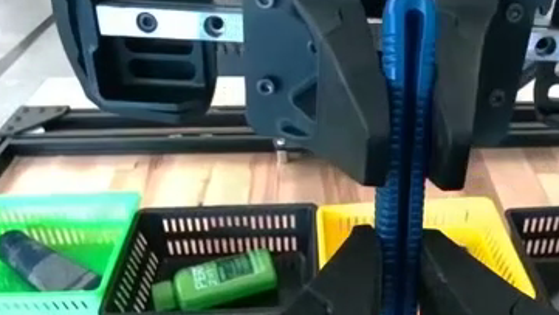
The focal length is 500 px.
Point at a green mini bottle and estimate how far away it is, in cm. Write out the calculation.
Position in the image: (222, 280)
Opposite edges: (154, 300), (273, 266)
Span in the image = √((273 − 154)² + (300 − 266)²) = 124 px
Real span ≈ 9.7 cm
Depth = focal length × real span / span in the image = 500 × 9.7 / 124 = 39.1 cm
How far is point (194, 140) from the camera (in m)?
0.579
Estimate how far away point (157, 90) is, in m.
0.169
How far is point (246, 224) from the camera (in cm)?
44.1
